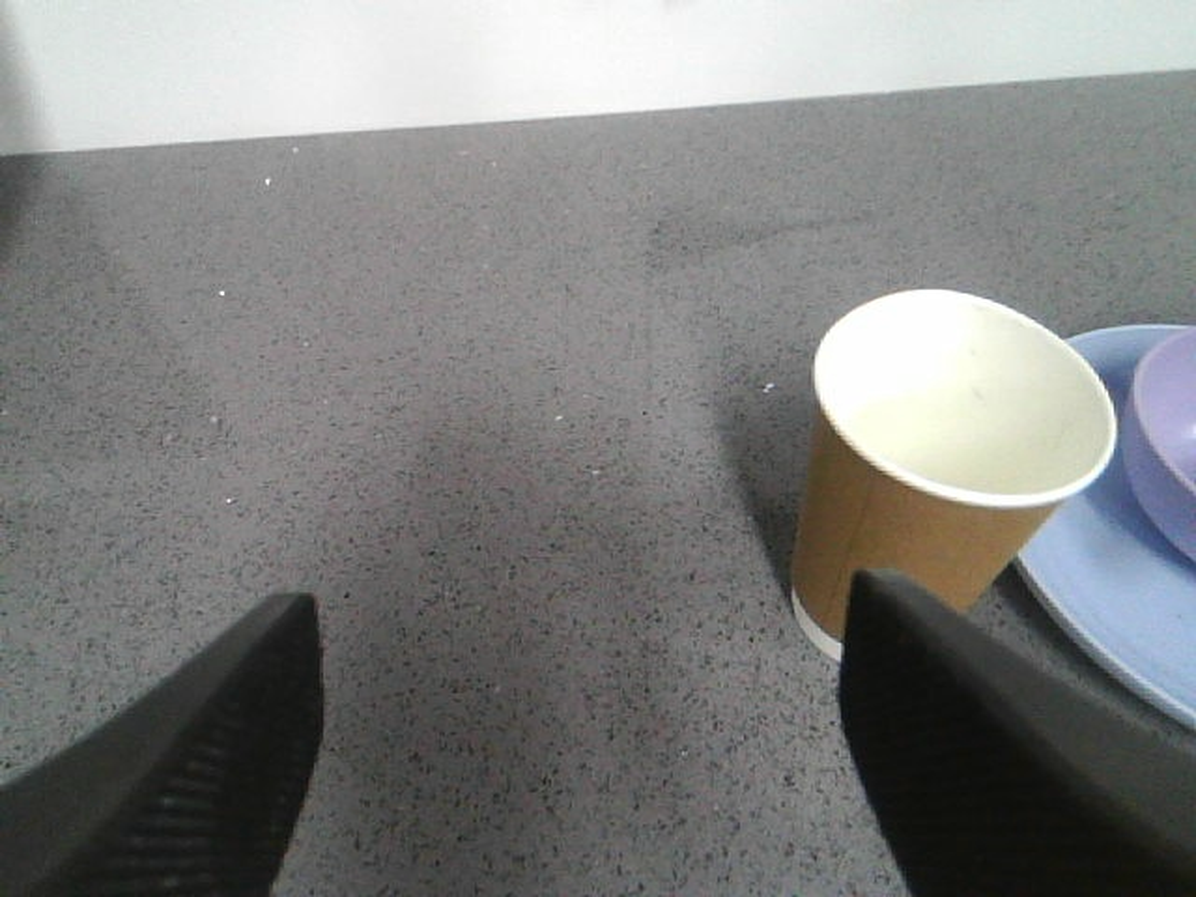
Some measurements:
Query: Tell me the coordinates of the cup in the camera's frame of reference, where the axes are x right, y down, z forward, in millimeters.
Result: (137, 5, 327)
